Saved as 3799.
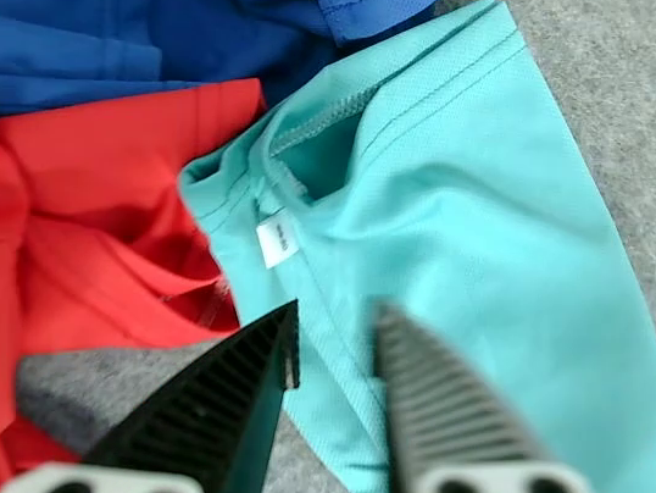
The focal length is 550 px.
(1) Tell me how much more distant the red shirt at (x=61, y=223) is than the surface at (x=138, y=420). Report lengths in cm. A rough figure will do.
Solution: 7 cm
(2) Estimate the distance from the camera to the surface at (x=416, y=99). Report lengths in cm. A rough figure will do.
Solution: 18 cm
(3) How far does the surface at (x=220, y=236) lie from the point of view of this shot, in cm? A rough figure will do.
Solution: 16 cm
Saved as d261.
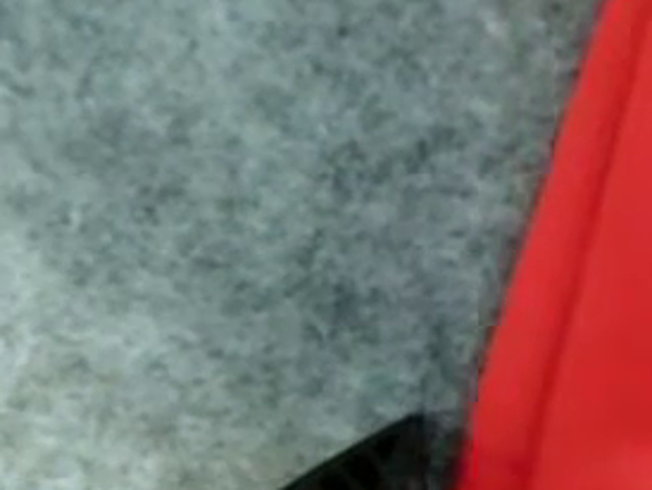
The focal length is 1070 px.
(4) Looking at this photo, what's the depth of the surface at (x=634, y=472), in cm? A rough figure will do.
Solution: 11 cm
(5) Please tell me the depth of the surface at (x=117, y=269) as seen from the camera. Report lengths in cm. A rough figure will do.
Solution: 11 cm
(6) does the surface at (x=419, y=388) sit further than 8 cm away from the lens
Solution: Yes
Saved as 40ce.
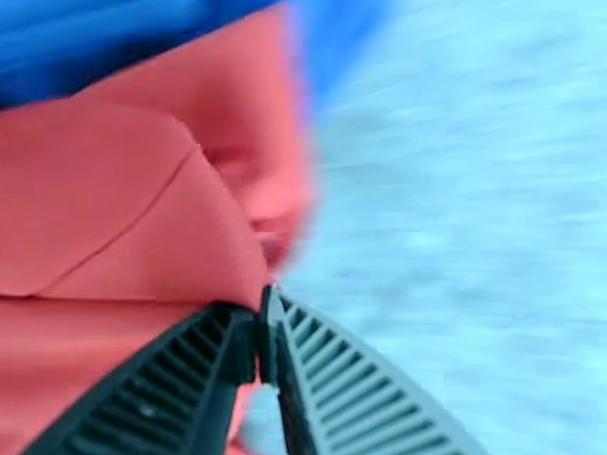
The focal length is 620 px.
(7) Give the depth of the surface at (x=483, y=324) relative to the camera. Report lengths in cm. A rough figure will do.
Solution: 21 cm
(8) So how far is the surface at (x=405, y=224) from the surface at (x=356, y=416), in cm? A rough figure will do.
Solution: 12 cm
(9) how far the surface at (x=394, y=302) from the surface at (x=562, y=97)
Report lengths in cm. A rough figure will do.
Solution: 9 cm
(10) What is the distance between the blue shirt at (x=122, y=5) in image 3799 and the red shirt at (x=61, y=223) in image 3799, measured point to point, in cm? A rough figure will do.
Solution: 8 cm
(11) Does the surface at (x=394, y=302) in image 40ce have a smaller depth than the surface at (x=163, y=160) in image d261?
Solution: No
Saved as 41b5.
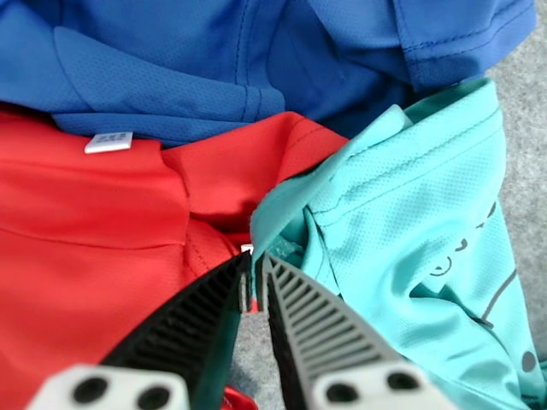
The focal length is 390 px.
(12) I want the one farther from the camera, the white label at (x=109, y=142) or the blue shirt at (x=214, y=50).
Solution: The blue shirt
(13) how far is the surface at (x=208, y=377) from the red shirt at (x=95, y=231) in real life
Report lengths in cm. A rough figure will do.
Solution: 7 cm
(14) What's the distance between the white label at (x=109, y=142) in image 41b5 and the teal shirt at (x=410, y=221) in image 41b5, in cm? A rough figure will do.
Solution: 11 cm
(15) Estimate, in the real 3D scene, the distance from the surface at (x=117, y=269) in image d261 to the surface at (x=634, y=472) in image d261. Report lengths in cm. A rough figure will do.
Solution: 6 cm
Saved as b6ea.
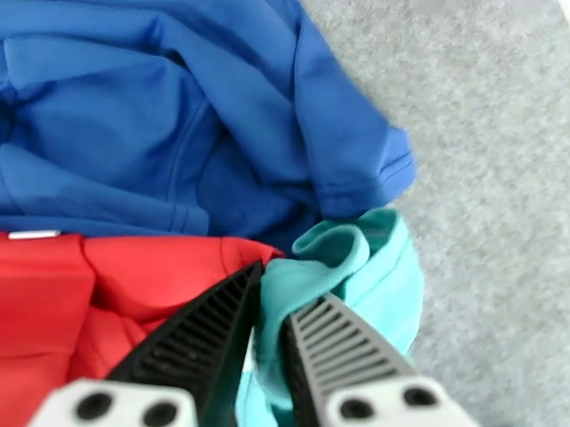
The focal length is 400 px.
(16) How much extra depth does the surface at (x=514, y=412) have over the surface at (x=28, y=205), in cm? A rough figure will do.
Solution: 9 cm
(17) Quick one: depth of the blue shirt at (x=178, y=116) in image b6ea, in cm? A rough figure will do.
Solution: 19 cm
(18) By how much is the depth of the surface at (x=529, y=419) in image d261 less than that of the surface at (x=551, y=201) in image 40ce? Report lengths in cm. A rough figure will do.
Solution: 10 cm
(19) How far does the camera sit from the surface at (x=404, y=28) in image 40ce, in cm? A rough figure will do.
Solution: 21 cm
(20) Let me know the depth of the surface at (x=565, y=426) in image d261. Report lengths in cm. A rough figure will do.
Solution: 11 cm
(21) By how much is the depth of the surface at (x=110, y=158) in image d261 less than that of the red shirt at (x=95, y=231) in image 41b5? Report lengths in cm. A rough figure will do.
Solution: 2 cm
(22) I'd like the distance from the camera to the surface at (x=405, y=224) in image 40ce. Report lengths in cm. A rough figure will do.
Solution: 21 cm
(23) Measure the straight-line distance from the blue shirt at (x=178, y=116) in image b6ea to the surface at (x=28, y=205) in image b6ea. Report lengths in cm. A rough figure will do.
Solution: 7 cm
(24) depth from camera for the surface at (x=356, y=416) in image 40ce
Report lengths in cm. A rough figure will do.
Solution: 9 cm
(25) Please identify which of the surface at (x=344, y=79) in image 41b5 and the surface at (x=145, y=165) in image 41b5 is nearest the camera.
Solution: The surface at (x=145, y=165) in image 41b5
